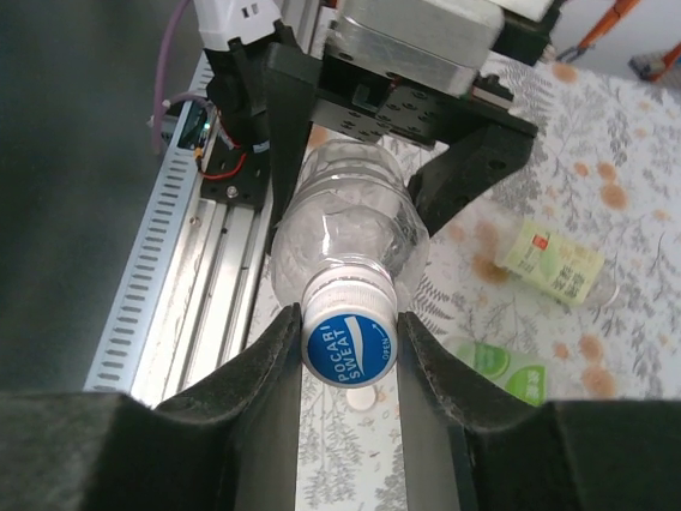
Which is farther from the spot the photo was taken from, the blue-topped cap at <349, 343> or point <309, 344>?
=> the blue-topped cap at <349, 343>
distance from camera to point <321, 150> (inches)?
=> about 8.9 inches
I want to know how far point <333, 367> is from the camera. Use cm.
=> about 14.0 centimeters
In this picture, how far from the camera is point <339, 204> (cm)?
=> about 17.9 centimeters
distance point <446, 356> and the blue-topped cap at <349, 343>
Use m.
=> about 0.042 meters
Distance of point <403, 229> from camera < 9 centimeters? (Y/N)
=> N
